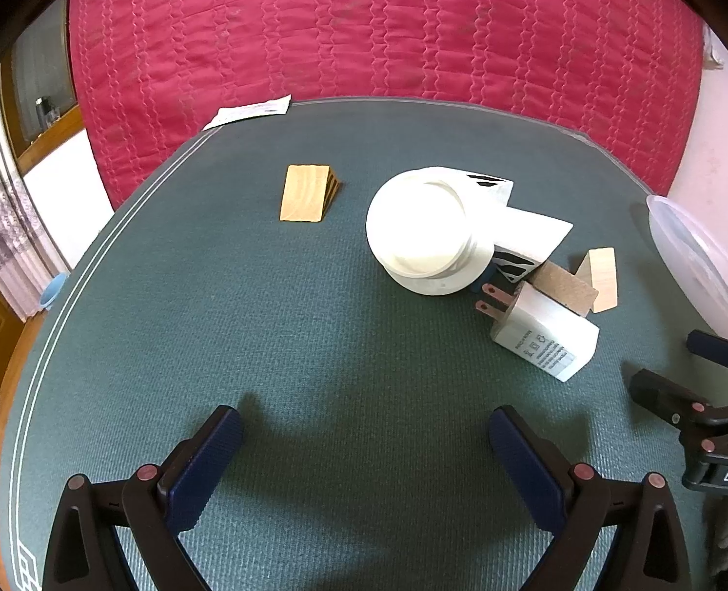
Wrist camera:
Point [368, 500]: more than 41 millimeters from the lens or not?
Yes.
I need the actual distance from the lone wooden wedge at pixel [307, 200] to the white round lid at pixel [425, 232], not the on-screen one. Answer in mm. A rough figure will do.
99 millimeters.
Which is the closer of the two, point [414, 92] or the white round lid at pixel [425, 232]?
The white round lid at pixel [425, 232].
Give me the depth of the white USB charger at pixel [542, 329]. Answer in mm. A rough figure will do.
106 millimeters.
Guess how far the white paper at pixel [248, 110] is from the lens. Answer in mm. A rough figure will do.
430 millimeters.
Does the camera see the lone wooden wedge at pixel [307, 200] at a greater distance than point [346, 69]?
No.
